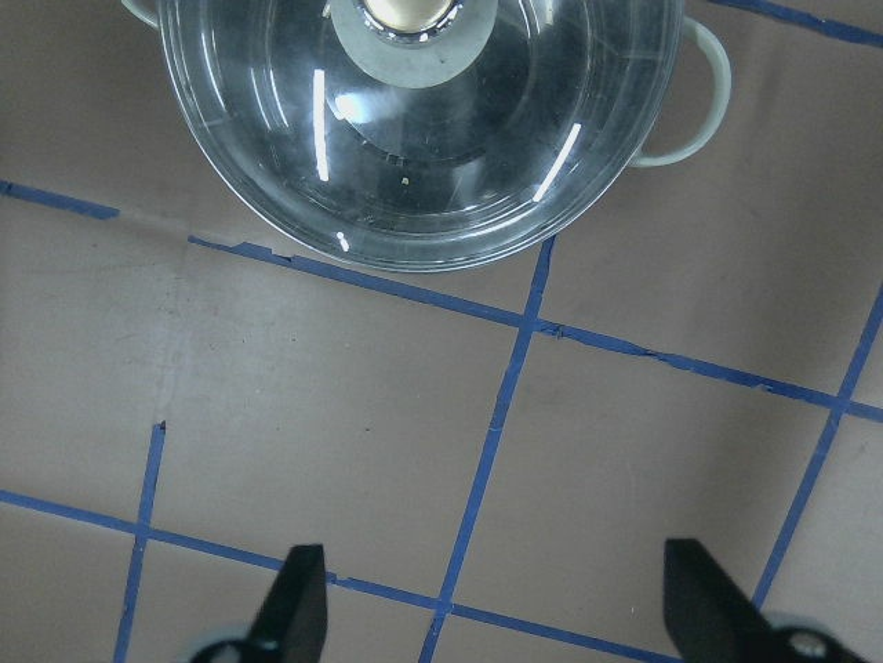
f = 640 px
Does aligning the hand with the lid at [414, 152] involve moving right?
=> no
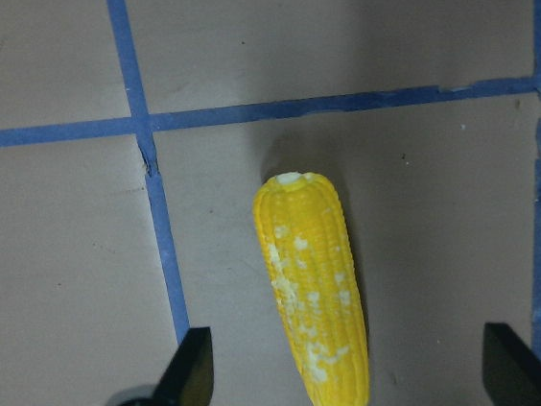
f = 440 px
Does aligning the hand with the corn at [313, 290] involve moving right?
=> no
